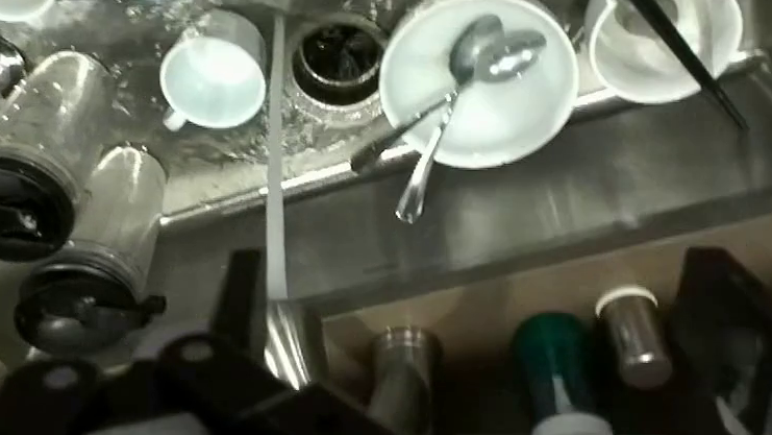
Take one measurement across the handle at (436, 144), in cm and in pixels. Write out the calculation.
Physical size ≈ 11.5 cm
Endpoints: (404, 222), (454, 102)
Size in the image = √((454 - 404)² + (222 - 102)²) = 130 px
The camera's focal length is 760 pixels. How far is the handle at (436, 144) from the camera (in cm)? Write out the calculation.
Distance from the camera = focal length × physical size / size in the image = 760 × 11.5 / 130 = 67.2 cm
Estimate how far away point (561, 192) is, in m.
0.649
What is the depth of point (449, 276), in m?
0.629
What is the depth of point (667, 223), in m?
0.584
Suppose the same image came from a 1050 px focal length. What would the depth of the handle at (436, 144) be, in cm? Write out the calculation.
Distance from the camera = focal length × physical size / size in the image = 1050 × 11.5 / 130 = 92.9 cm
